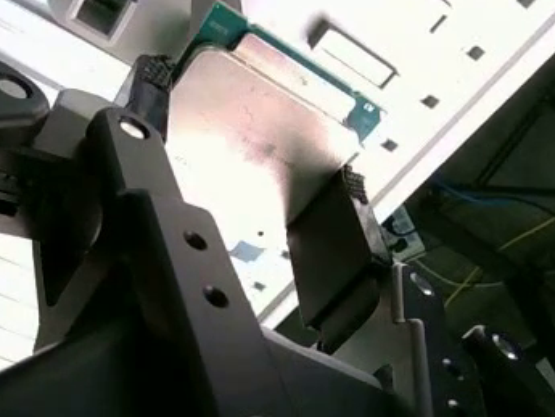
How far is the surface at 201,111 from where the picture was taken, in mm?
144 mm.
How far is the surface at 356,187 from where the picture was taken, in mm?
157 mm.
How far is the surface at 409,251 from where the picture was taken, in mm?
1614 mm.
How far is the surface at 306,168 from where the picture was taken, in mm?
156 mm.
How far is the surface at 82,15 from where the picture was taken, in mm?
347 mm.
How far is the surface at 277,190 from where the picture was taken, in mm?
158 mm.
